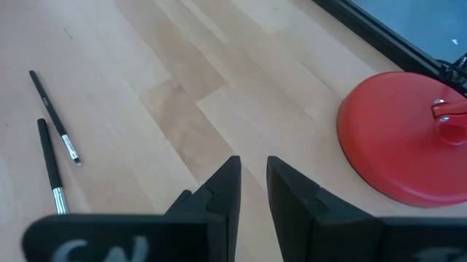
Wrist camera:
Quick one: lateral offset from the jaws to the brushes? 195mm to the left
What distance along the pointing axis separates the jaws from the brushes? 137mm
